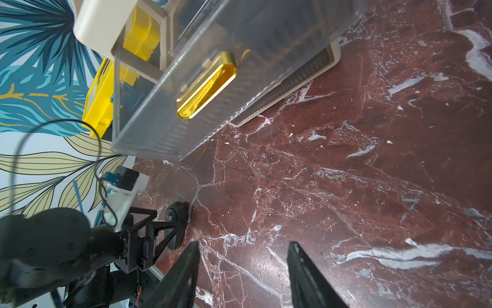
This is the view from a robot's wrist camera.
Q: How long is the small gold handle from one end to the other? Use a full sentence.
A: The longest visible dimension of the small gold handle is 48 mm.
